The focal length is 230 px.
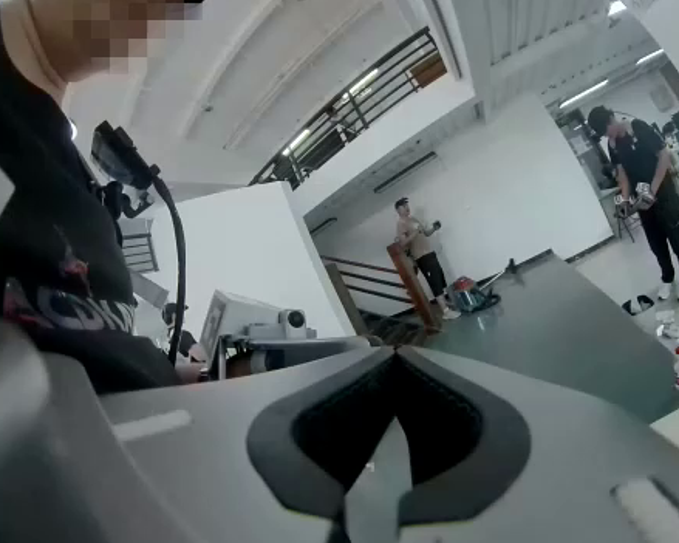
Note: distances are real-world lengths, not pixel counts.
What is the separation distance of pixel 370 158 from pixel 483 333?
99.69 inches

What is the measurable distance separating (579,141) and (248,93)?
236.37 inches

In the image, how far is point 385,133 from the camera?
8.675 feet

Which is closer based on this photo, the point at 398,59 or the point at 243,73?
the point at 398,59

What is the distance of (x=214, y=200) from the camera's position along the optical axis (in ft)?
5.16

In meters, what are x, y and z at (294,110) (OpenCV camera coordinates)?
(-0.924, -2.772, 3.640)

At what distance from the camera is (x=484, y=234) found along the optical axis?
3.04 m

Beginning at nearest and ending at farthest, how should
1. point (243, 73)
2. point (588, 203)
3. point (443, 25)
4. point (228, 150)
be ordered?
point (443, 25), point (588, 203), point (243, 73), point (228, 150)

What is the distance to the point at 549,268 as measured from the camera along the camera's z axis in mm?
2304

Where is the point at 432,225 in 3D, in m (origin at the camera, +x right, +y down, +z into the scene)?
(1.442, -0.719, 3.418)

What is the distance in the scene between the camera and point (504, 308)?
223.3 cm

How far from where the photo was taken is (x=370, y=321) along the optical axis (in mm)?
3633

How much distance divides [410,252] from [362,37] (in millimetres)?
3556

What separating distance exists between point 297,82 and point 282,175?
167.3cm

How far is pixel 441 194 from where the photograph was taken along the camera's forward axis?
324.6 cm

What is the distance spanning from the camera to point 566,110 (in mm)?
2207

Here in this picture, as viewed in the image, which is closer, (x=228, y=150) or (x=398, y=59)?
(x=398, y=59)

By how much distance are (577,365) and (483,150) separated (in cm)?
313.7

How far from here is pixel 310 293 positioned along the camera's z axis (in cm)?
171.5

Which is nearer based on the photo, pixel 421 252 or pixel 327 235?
pixel 421 252

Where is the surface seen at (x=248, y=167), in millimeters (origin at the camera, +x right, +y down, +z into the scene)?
(-2043, -2141, 4782)

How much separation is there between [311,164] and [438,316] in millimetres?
3061

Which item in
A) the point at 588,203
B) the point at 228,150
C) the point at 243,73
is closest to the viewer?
the point at 588,203
